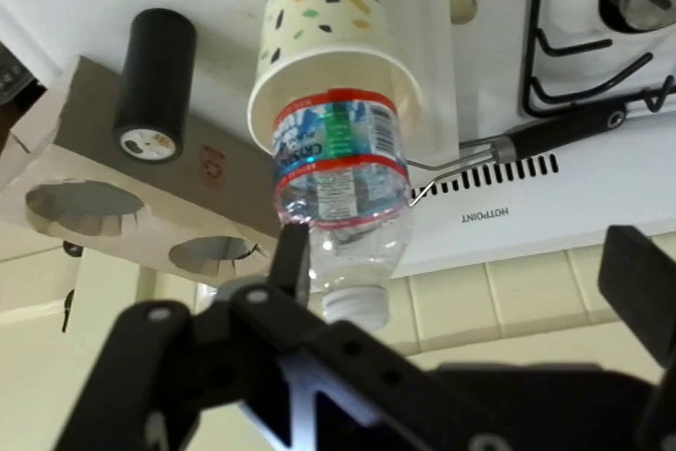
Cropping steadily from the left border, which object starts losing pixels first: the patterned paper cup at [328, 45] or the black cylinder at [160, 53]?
the black cylinder
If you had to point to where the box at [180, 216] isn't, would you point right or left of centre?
right
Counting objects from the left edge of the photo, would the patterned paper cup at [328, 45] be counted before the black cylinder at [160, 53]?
no
